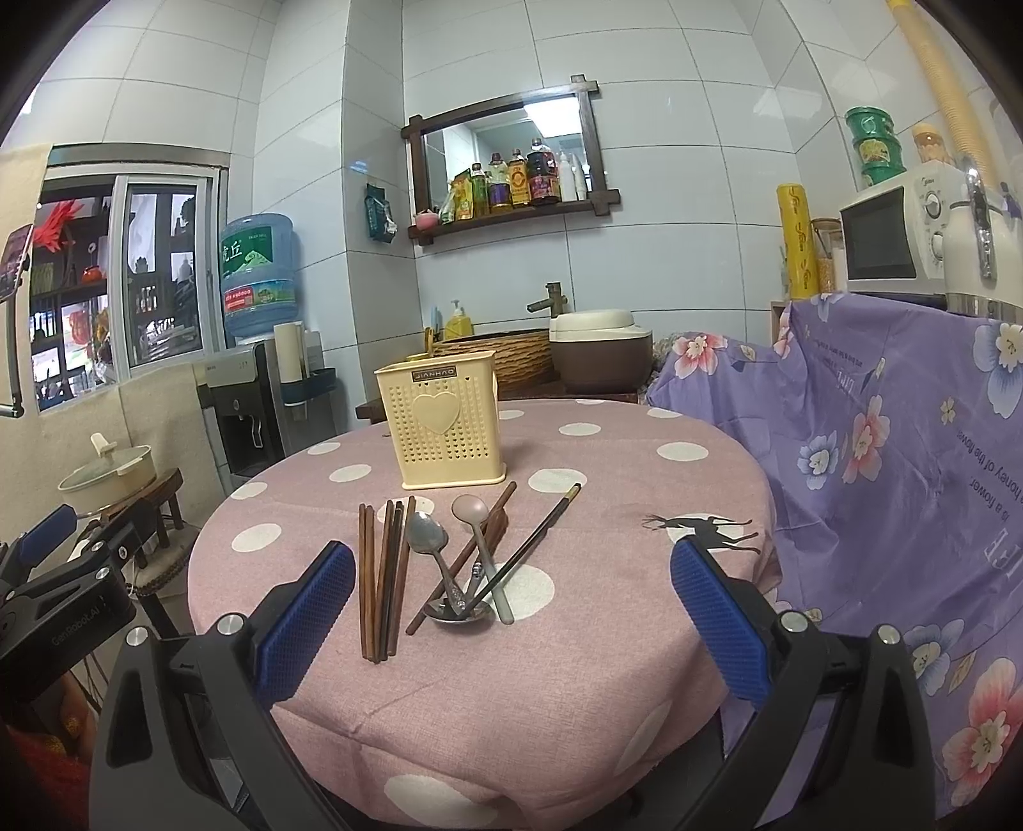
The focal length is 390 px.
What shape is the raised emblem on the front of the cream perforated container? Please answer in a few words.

A heart shape.

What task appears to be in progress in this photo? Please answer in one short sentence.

Chopsticks and spoons on a table appear to be being sorted, perhaps to be placed in the perforated holder.

How wide does the cream holder at (443,425) measure in centimetres? Round it.

13

What's the distance to the cream holder at (443,425) from the camera position in centimetres? Round it.

46

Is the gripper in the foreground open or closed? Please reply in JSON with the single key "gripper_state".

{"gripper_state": "open"}

